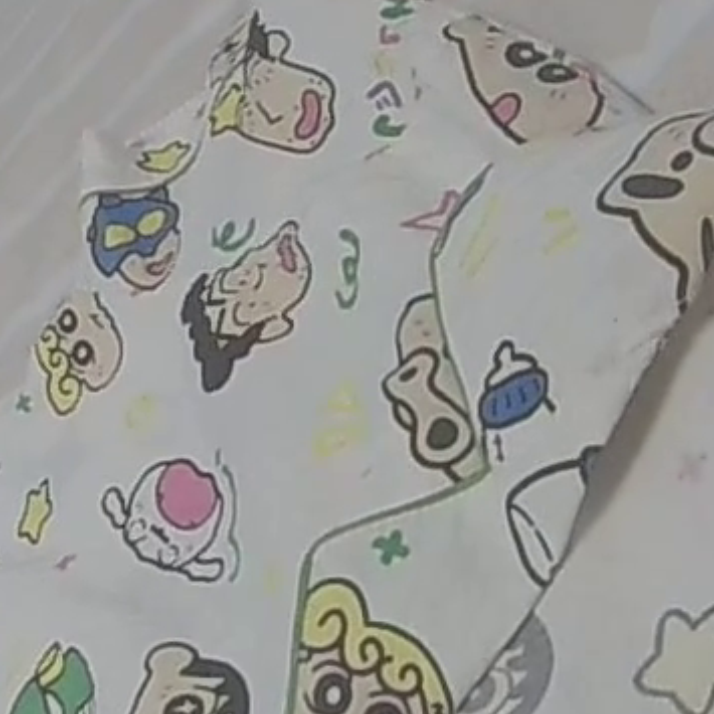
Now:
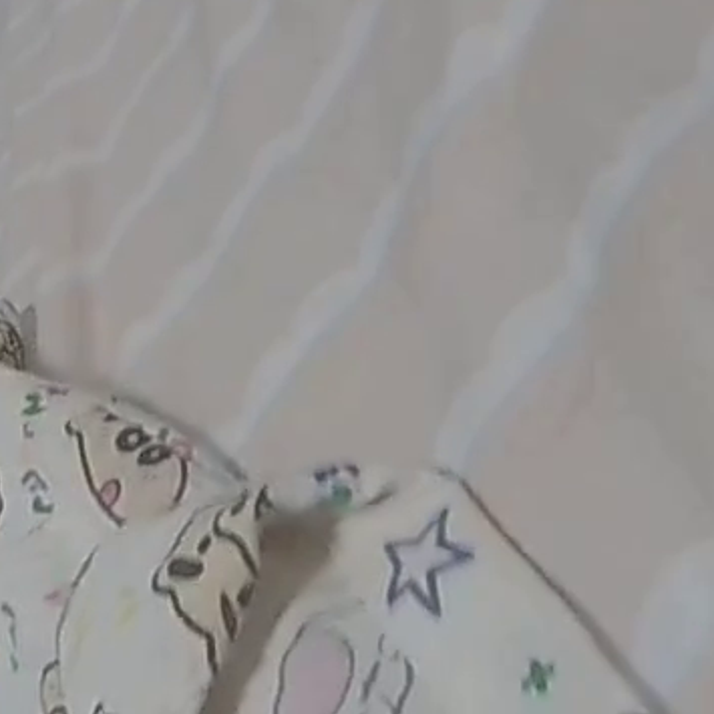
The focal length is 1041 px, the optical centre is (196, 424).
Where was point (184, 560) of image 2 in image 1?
[648, 177]
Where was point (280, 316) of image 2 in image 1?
out of view
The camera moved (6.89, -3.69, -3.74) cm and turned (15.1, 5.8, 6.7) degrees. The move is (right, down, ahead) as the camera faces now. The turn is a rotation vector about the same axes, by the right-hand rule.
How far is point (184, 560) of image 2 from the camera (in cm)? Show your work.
Same point in image 1: (648, 177)
Lens distortion: too large to triangulate
Estimated depth ≈ 24.7 cm
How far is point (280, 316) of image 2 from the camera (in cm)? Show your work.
Same point in image 1: out of view, so can't triangulate
Estimated depth ≈ 32.3 cm
